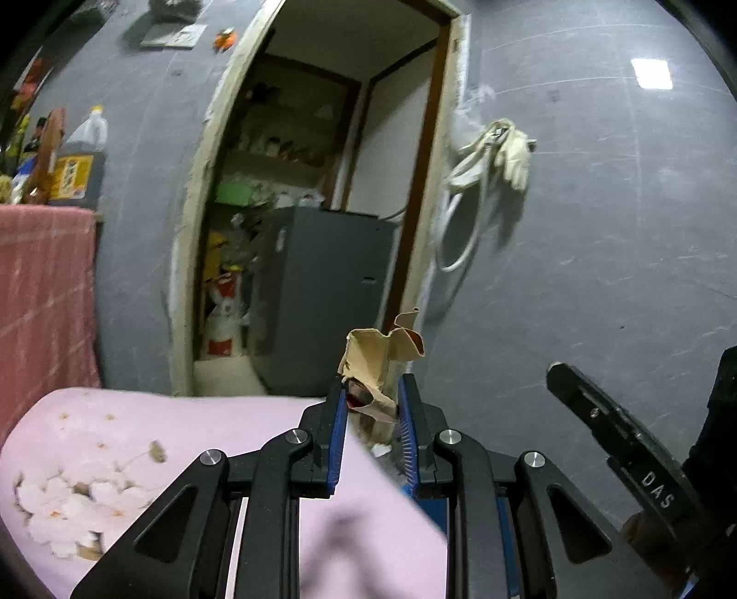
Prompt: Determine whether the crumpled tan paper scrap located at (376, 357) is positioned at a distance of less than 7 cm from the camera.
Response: No

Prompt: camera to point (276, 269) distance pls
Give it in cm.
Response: 113.2

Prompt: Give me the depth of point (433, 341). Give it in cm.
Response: 101.6

